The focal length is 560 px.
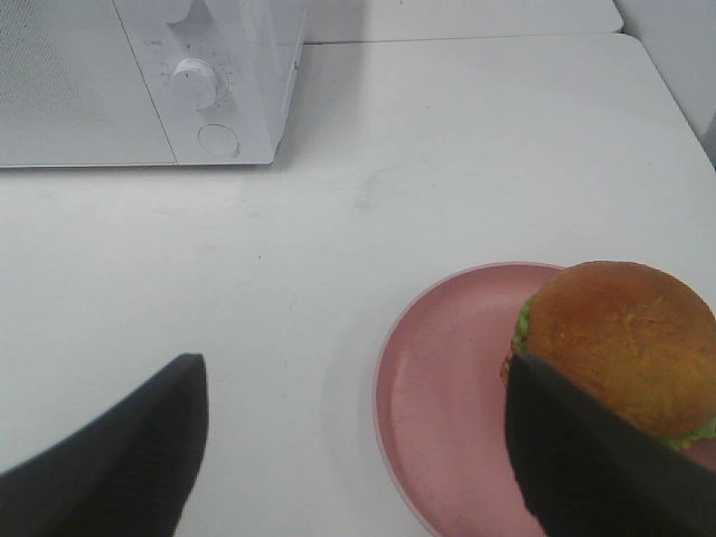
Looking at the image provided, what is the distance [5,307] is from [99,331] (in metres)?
0.09

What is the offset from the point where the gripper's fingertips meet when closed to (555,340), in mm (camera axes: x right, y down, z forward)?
(107, 20, 187)

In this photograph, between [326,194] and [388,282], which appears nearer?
[388,282]

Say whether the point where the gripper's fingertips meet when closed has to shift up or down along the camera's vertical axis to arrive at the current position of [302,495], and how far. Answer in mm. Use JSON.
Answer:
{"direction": "down", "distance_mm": 117}

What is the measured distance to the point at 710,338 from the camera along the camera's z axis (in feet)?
0.92

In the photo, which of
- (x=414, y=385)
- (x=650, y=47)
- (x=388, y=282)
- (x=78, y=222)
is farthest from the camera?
(x=650, y=47)

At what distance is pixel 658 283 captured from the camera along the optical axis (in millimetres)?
298

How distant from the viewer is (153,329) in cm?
42.6

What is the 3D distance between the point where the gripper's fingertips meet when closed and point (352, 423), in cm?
25.8

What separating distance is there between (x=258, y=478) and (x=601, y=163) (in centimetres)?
39.9

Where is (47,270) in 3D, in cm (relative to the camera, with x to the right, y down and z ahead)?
(-26.1, 1.9, 47.2)

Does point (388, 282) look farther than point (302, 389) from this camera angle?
Yes

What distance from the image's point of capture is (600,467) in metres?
0.08

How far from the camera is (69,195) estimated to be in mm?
535

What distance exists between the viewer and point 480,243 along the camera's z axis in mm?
463

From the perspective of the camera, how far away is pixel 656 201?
48.3 centimetres

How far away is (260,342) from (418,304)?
12.0 cm

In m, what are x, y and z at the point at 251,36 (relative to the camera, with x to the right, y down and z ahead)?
(-0.085, -0.166, 0.443)

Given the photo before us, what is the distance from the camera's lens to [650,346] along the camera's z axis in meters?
0.28

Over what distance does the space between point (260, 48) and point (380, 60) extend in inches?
9.01

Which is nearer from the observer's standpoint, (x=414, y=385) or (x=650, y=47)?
(x=414, y=385)

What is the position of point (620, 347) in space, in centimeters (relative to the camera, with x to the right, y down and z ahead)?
(13.2, 5.1, 28.4)

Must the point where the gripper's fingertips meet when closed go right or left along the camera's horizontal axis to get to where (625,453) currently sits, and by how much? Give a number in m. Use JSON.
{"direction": "right", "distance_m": 0.038}

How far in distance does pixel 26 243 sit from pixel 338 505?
36.0cm

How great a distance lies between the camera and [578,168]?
51.8cm

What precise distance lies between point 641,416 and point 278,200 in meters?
0.34

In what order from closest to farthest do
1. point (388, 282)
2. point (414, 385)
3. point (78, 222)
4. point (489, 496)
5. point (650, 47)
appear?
1. point (489, 496)
2. point (414, 385)
3. point (388, 282)
4. point (78, 222)
5. point (650, 47)
